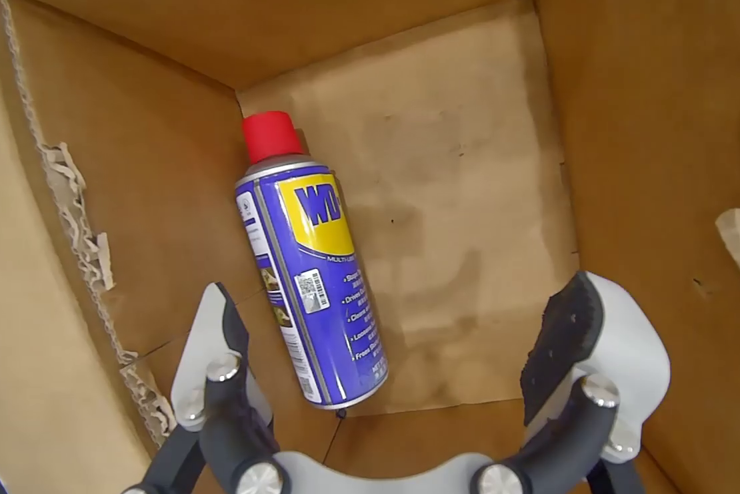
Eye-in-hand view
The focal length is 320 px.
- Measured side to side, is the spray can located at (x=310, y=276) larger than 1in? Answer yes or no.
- Yes.
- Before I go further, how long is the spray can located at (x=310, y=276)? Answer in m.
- Maybe 0.197m.
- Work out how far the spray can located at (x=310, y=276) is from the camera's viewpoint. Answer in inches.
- Around 7.6in.
